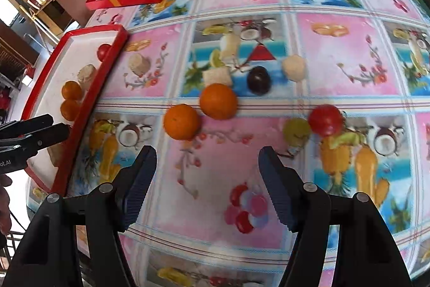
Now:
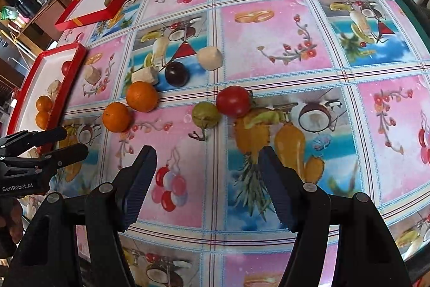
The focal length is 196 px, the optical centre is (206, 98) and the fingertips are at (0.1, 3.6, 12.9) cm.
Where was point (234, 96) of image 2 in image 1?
[329, 115]
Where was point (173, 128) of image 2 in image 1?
[253, 142]
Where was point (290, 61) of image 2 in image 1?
[366, 84]
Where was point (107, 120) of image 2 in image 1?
[172, 124]
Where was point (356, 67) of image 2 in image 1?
[415, 96]
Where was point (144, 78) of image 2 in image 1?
[222, 80]
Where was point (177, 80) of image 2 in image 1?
[261, 87]
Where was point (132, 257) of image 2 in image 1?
[191, 280]
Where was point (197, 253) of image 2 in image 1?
[271, 274]
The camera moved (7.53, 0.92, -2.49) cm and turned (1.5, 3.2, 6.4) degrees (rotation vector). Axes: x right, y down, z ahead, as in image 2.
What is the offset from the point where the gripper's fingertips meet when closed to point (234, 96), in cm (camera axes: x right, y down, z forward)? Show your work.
In image 1: (329, 115)
Lens distortion: too large to triangulate
Depth ≈ 17.2 cm
Right of the camera = (x − centre x) × depth / focal length = (234 − 206) × 17.2 / 196 = 2.5 cm
Down from the camera = (y − centre y) × depth / focal length = (96 − 98) × 17.2 / 196 = -0.2 cm
From the fingertips = (right, down, depth) − fingertips = (2.5, -0.2, 17.2) − (0.1, 3.6, 12.9) = (2.4, -3.8, 4.3) cm
Is that point where the fingertips would close? no
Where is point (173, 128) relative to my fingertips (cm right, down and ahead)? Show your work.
In image 1: (253, 142)
Lens distortion: small
Without the rotation = (253, 142) rotated by (-1.5, -3.2, -6.4) degrees = (247, 142)
Parallax in x = 247 − 173 = 74 px
Pixels from centre = 247 − 206 = 41 px
Depth = (focal length × move right − pixels from centre × move ahead) / parallax = (196 × 7.53 − 41 × (-2.49)) / 74 = (1475.88 − (-102.09)) / 74 = 1577.97 / 74 = 21.3 cm
Right of the camera ≈ -3.7 cm
Down from the camera ≈ 3.4 cm
From the fingertips = (right, down, depth) − fingertips = (-3.7, 3.4, 21.3) − (0.1, 3.6, 12.9) = (-3.8, -0.2, 8.4) cm
Is that point where the fingertips would close? no
